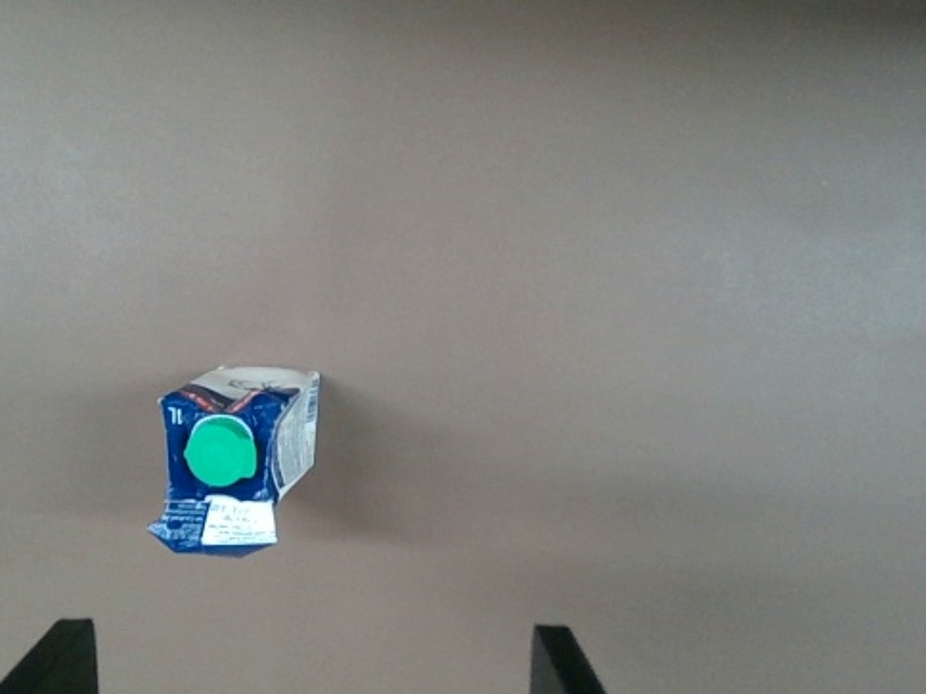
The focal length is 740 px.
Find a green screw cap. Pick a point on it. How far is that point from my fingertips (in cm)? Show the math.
Where the fingertips would meet: at (321, 643), depth ≈ 16.4 cm
Green screw cap: at (219, 452), depth ≈ 34.5 cm
Ahead = object depth − fingertip depth = 34.5 − 16.4 = 18.1 cm
Right of the fingertips ≈ -6.0 cm
Down from the fingertips ≈ -2.3 cm
Distance = √(ahead² + right² + down²) = √(18.1² + (-6.0)² + (-2.3)²) = 19.2 cm
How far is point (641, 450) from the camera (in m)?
0.545
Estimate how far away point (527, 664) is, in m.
0.560
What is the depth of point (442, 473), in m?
0.547
